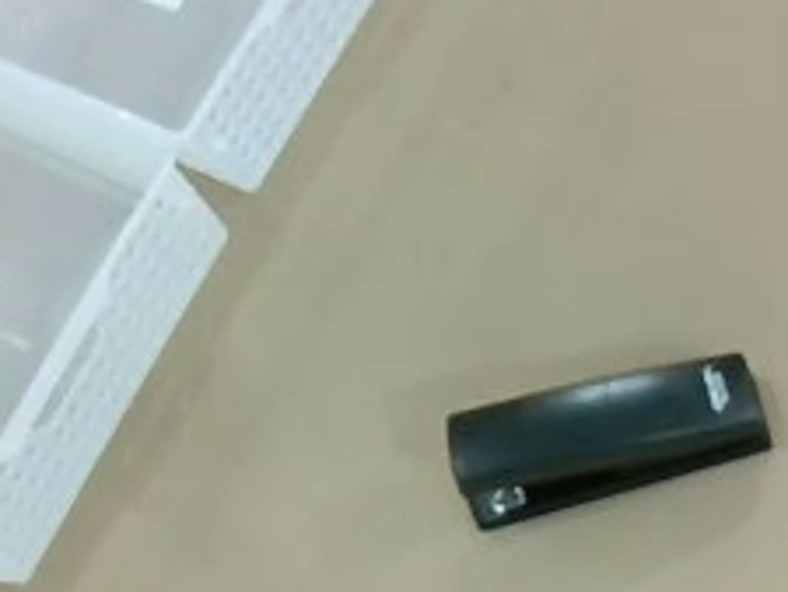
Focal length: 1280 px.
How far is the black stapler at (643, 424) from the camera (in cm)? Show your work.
Actual size: about 11.3 cm
Edge pixels: (458, 475), (759, 393)
Size in the image = sqrt((759 - 458)^2 + (475 - 393)^2) = 312 px
Distance from the camera = focal length * actual size / size in the image = 1280 * 11.3 / 312 = 46.4 cm
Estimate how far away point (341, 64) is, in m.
0.601
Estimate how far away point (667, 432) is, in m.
0.445
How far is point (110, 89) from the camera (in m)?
0.655
